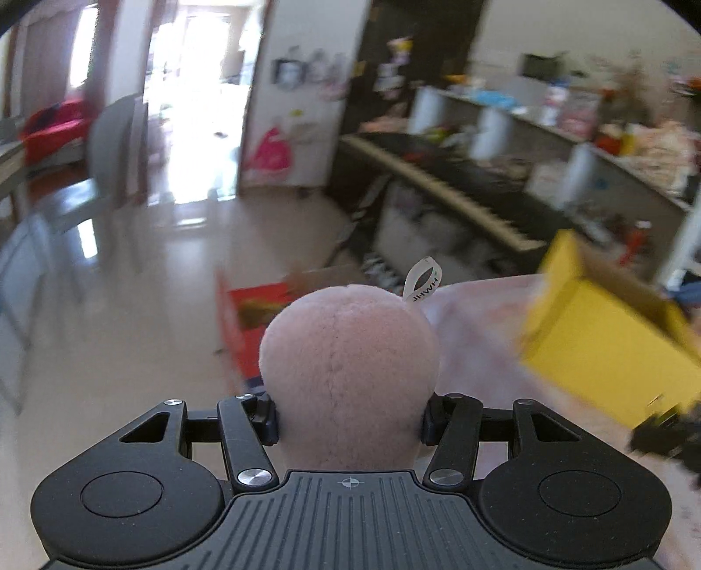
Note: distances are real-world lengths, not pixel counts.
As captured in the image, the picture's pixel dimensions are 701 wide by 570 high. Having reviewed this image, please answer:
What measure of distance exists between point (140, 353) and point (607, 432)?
4.357 ft

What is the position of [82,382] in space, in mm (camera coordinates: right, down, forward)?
(-972, 289, 849)

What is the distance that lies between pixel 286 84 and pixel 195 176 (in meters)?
1.005

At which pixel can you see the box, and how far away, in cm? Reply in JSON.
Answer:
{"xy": [609, 347], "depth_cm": 25.0}

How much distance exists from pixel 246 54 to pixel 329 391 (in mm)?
2557

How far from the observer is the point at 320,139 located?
7.614 ft

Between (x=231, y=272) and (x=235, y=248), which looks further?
(x=235, y=248)

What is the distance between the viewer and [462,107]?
4.093ft

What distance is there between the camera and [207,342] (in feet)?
3.846

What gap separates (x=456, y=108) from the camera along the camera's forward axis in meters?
1.274

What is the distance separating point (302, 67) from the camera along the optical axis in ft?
6.139

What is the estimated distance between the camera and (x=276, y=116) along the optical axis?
2068 mm

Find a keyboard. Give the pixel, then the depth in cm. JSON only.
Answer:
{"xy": [460, 193], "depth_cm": 74.8}

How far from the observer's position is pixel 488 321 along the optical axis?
1.156ft

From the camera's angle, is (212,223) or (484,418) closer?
(484,418)

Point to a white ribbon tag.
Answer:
(423,281)

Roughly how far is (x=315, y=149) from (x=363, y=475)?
262.1cm

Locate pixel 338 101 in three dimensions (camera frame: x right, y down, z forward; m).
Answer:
(-0.114, -1.525, 2.165)

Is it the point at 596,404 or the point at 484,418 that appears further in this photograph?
the point at 596,404

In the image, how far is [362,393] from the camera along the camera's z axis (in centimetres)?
10.0

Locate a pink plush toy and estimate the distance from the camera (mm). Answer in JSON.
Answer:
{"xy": [351, 373], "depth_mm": 100}
